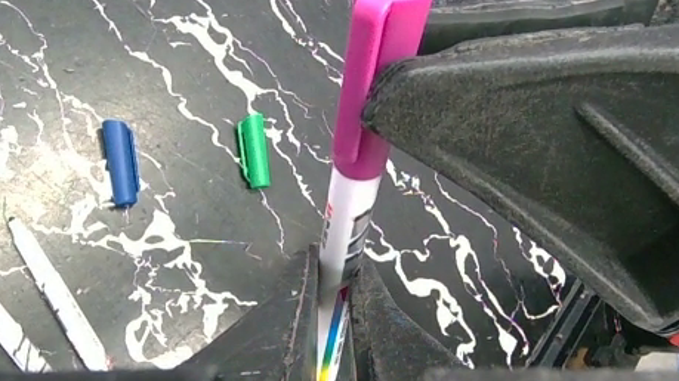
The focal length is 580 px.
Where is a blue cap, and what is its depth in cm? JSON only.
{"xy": [117, 136], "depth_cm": 28.3}
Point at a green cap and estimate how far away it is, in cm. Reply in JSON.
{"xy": [252, 136], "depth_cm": 32.3}
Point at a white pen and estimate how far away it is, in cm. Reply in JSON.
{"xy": [51, 284], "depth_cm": 25.8}
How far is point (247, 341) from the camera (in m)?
0.090
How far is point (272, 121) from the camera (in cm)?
34.3
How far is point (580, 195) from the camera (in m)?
0.112
